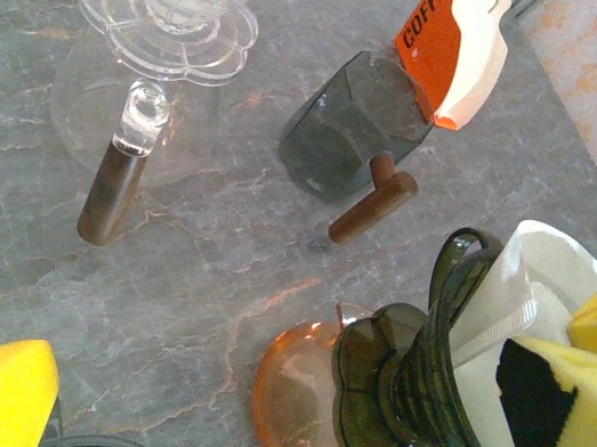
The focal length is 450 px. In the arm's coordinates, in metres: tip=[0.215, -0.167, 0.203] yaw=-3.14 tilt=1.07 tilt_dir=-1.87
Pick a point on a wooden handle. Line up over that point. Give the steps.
Wooden handle: at (395, 186)
Going straight down, the gripper lands at: (107, 425)
Gap right in the image ≈ 0.142 m
Gap up in the image ≈ 0.141 m
Image right, in the arm's axes = (cos(yaw), sin(yaw)) = (cos(-3.14), sin(-3.14)) = (-1.000, -0.002)
Image up, in the arm's axes = (-sin(yaw), cos(yaw)) = (0.002, -1.000)
Move = gap right · image right + gap up · image up = 0.142 · (-1.000, -0.002) + 0.141 · (0.002, -1.000) = (-0.142, -0.141) m
Goal = tip + move = (0.215, -0.167) + (-0.142, -0.141) = (0.073, -0.308) m
Length of the move = √((-0.142)² + (-0.141)²) = 0.200 m
Lined up before moving (within 0.02 m)? 0.200 ≥ 0.02, so no
